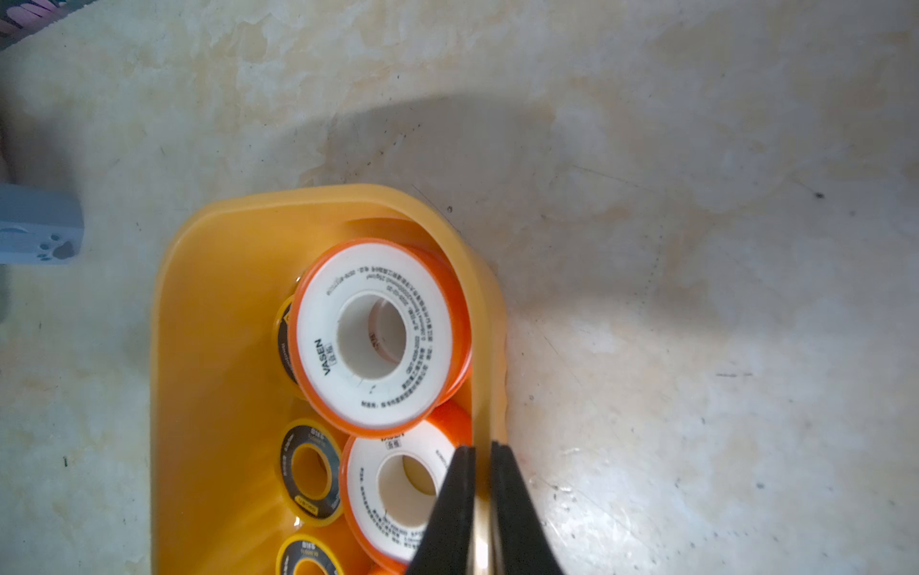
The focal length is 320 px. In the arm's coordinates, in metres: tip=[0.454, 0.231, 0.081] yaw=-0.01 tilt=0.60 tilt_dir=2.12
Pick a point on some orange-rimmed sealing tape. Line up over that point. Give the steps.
Orange-rimmed sealing tape: pixel (371, 292)
Spot straight below the gripper: (519, 396)
Offset right in the image ≈ -0.046 m
Offset up in the image ≈ 0.048 m
Image right, in the arm's axes = (cos(yaw), sin(yaw)) = (cos(-0.01), sin(-0.01)) = (1.000, -0.010)
Image up, in the arm's axes = (-sin(yaw), cos(yaw)) = (0.010, 1.000)
Move = offset right × image right + offset up × image up = -0.046 × (1.000, -0.010) + 0.048 × (0.010, 1.000) = (-0.046, 0.048) m
New position = tip + move = (0.454, 0.231) + (-0.046, 0.048) = (0.408, 0.279) m
Distance to move = √((-0.046)² + 0.048²) = 0.066 m
Already lined up (within 0.02 m)? 0.066 ≥ 0.02, so no
